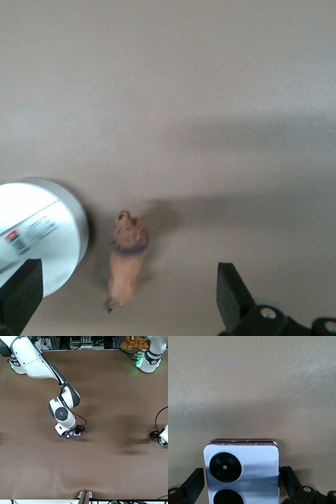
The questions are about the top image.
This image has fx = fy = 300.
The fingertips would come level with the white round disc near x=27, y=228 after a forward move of 12.6 centimetres.
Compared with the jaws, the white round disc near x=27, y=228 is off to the left.
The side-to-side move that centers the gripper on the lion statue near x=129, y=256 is 0.6 centimetres left.
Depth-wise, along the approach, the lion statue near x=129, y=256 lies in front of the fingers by 8.4 centimetres.
